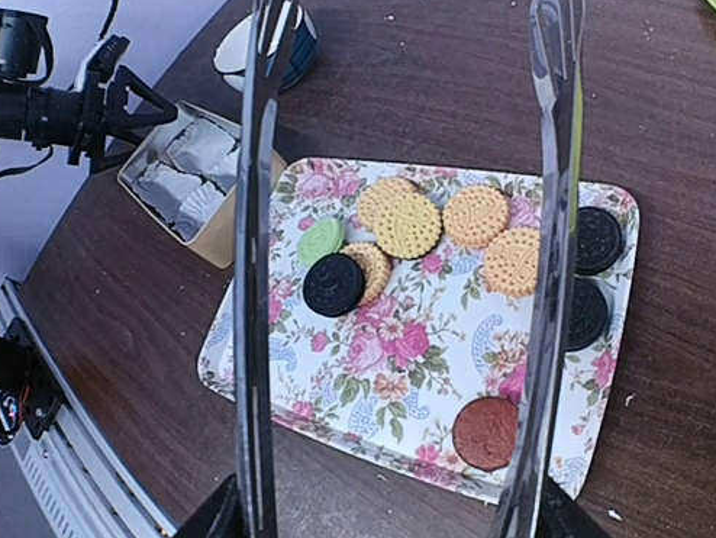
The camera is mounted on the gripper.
[INFO] depth of the spot at [270, 38] (m): 0.080
[INFO] the spot at [77, 448] camera range (m): 0.425
[INFO] closer one (the spot at [83, 77], the spot at [196, 12]): spot at [83, 77]
[INFO] the spot at [10, 295] depth estimate (m): 0.612
[INFO] viewer distance to the spot at [2, 147] (m): 0.549
[INFO] the spot at [528, 105] depth (from camera) (m): 0.371
[INFO] Euclidean distance the spot at [270, 38] to the spot at [528, 105] (m): 0.342
